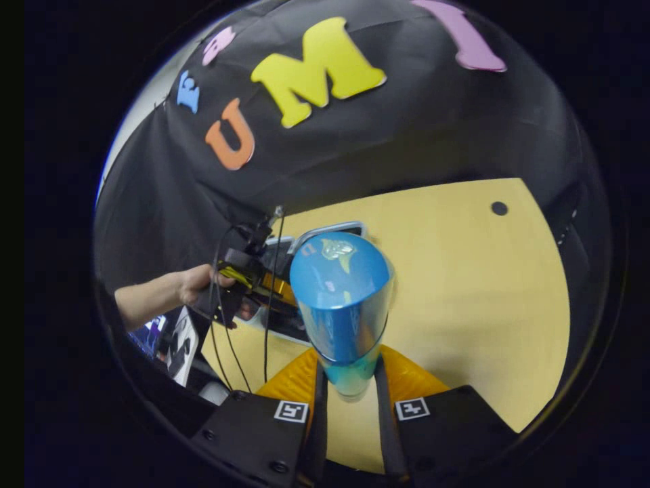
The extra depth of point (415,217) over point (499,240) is 0.18 m.
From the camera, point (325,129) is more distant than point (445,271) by 0.16 m.
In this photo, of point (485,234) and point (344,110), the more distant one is point (344,110).
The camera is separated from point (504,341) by 0.22 m.
